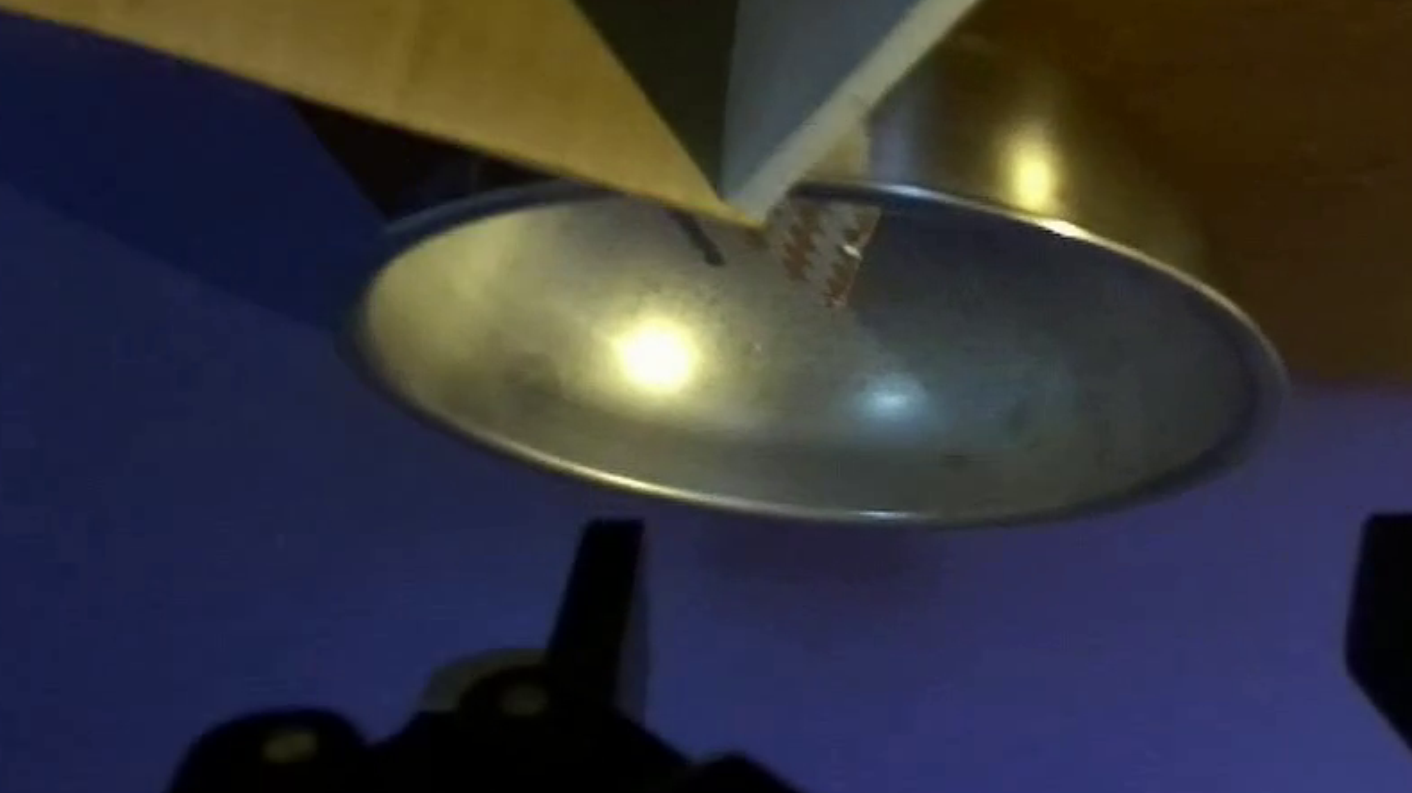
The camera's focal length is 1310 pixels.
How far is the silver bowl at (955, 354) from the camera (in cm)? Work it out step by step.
Physical size ≈ 17.2 cm
Opposite edges: (474, 440), (1193, 230)
Size in pixels = √((1193 − 474)² + (440 − 230)²) = 749 px
Depth = focal length × physical size ÷ size in pixels = 1310 × 17.2 ÷ 749 = 30.1 cm
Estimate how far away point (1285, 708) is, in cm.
41.2
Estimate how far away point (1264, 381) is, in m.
0.28
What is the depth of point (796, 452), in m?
0.34
